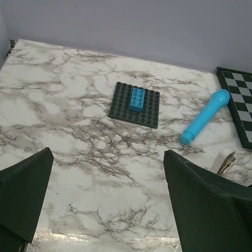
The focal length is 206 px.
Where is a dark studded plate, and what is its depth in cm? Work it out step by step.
Location: (122, 110)
Edge pixels: (112, 99), (158, 111)
Span in the image = √((158 - 112)² + (111 - 99)²) = 48 px
Real span ≈ 12.6 cm
Distance from the camera = focal length × real span / span in the image = 206 × 12.6 / 48 = 54.1 cm
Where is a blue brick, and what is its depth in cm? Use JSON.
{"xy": [136, 98], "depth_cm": 53.1}
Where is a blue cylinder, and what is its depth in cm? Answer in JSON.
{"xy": [204, 116], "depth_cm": 53.2}
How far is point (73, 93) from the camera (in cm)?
54.7
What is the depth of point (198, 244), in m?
0.089
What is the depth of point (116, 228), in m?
0.373
